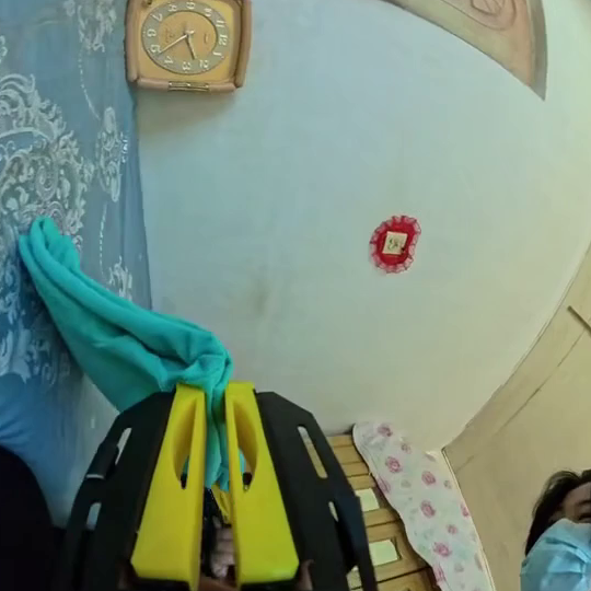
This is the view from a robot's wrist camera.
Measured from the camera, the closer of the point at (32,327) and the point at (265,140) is the point at (32,327).
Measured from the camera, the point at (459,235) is one hundred eighty-three centimetres away.
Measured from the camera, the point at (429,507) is two hundred eight centimetres away.
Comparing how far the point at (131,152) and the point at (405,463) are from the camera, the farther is the point at (405,463).
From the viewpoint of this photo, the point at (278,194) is one hundred forty-five centimetres away.
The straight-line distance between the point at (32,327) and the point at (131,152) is ninety-four centimetres.
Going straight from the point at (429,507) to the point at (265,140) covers two hundred seventy-eight centimetres.
